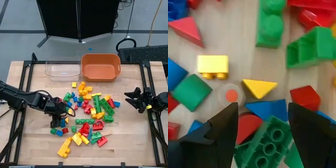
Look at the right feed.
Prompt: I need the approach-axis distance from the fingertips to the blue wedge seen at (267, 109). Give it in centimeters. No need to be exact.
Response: 6

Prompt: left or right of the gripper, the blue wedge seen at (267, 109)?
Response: right

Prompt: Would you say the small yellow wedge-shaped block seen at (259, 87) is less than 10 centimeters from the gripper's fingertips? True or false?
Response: true

